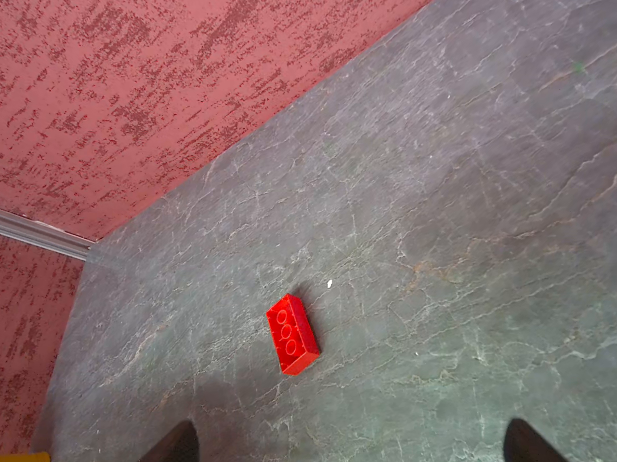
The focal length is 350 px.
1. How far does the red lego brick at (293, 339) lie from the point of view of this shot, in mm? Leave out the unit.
321
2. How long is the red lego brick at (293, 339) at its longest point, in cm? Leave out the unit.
6.9
